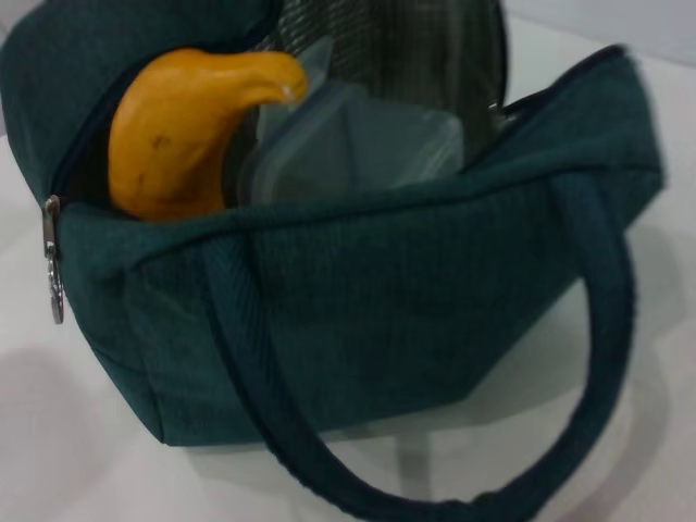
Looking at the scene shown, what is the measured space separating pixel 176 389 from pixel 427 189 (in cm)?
15.1

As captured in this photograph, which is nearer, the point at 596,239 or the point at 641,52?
the point at 596,239

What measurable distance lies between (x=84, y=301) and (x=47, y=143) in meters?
0.06

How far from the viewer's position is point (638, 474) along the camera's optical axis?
0.30 m

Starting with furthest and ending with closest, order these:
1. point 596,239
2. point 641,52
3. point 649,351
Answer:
point 641,52 → point 649,351 → point 596,239

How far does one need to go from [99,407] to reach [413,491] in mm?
198

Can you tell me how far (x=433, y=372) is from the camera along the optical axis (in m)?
0.27

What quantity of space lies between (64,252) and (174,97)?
7.7 centimetres

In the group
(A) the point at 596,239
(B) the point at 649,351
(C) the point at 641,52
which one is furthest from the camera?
(C) the point at 641,52

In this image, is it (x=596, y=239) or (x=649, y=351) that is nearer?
(x=596, y=239)

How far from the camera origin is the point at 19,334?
0.46 meters

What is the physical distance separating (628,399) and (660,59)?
0.28 metres

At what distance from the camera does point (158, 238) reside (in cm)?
20.6

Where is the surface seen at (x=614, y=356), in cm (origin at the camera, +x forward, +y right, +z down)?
(20.7, 8.1, 2.9)

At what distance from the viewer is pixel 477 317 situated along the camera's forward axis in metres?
0.24

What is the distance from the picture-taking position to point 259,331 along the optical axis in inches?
7.79

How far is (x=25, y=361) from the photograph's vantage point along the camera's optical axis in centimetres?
43.6

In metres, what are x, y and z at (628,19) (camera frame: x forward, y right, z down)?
(0.477, 0.195, -0.175)

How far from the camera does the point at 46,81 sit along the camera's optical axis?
0.25m

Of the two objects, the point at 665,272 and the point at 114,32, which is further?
the point at 665,272

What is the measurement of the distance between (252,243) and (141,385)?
123 millimetres

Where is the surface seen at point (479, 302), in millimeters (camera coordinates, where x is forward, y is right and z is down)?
(230, 43, 14)

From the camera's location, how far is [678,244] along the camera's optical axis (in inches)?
14.94
